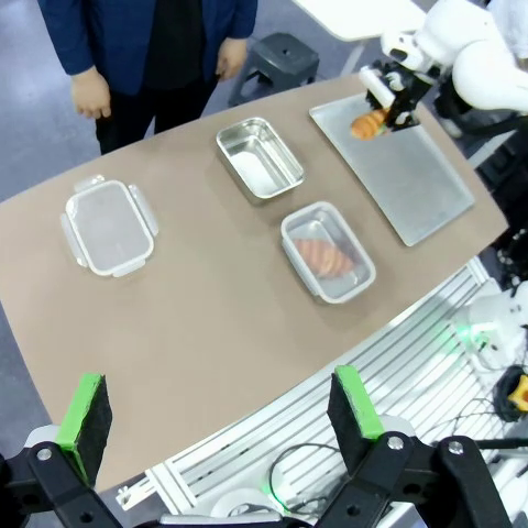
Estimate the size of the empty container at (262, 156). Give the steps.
Actual span ≈ 18.2 cm
Edge pixels: (236, 123), (282, 192)
Span in pixels = sqrt((282 - 236)^2 + (192 - 123)^2) = 83 px
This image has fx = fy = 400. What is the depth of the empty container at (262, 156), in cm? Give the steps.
Depth = focal length * actual span / span in pixels = 400 * 18.2 / 83 = 87.7 cm
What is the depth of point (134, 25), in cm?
66.1
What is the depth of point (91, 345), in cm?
68.0
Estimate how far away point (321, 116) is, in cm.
92.4
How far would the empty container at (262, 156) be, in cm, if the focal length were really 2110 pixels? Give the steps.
Depth = focal length * actual span / span in pixels = 2110 * 18.2 / 83 = 462.7 cm
